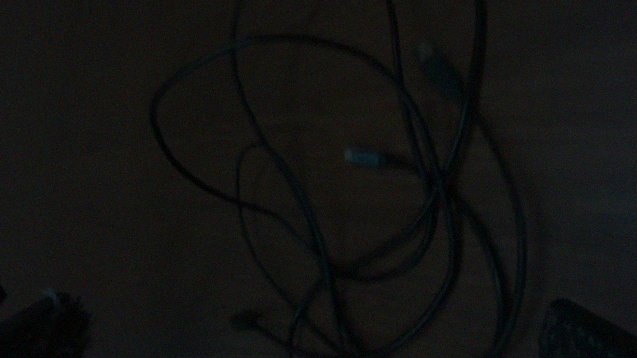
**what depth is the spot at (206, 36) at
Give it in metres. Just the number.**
0.484

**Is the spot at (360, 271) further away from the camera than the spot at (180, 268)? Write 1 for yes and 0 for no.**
0

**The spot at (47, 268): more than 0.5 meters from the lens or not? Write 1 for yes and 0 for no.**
1

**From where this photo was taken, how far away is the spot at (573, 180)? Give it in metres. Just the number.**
0.205

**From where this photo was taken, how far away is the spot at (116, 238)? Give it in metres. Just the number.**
0.630

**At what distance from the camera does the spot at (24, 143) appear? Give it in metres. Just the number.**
0.882

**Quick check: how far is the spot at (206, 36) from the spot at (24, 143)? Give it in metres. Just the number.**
0.608

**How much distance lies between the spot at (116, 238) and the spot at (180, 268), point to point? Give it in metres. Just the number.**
0.202

